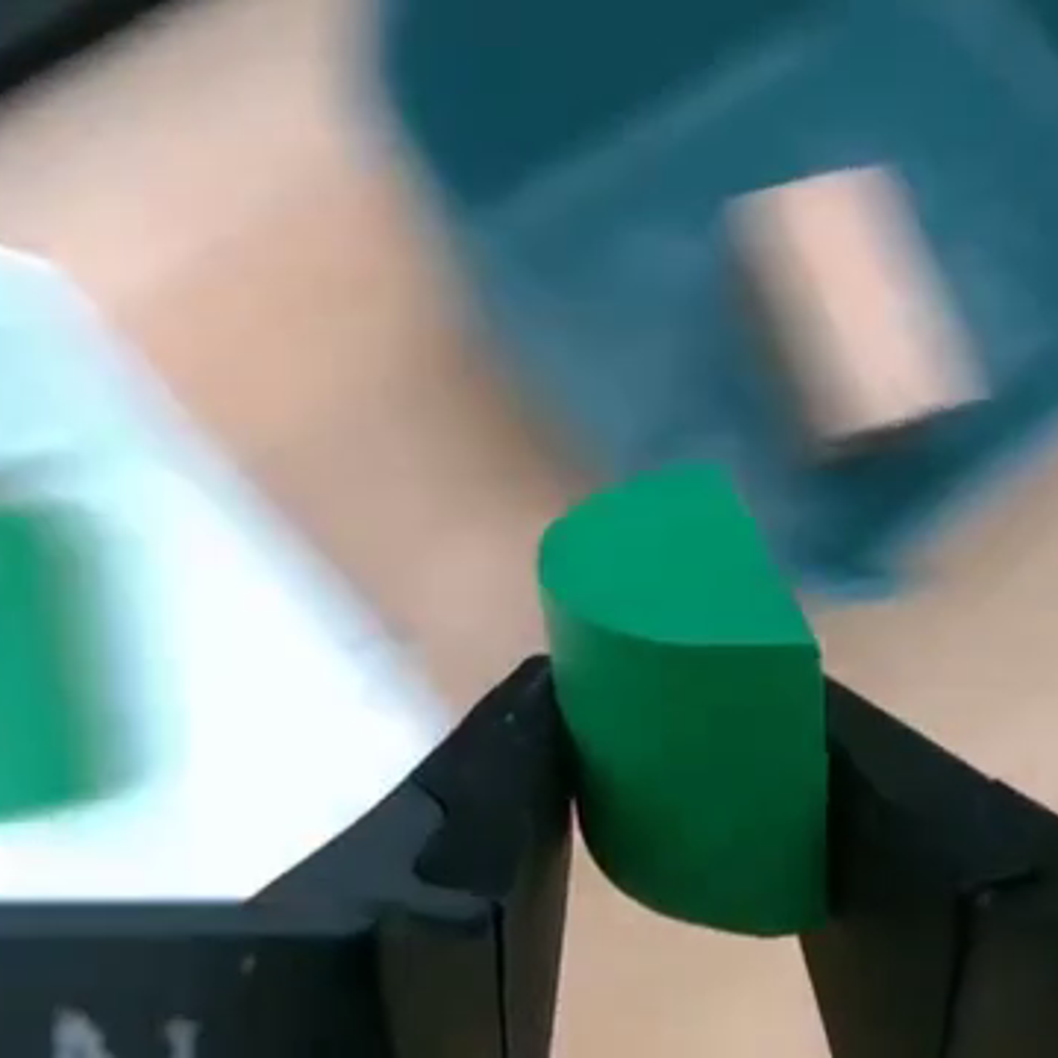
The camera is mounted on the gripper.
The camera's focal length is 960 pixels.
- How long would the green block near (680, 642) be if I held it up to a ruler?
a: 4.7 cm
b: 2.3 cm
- a
